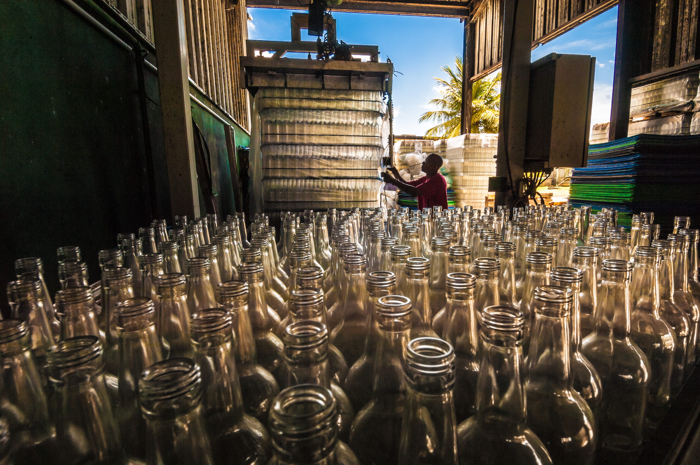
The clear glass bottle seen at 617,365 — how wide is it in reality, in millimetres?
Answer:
73
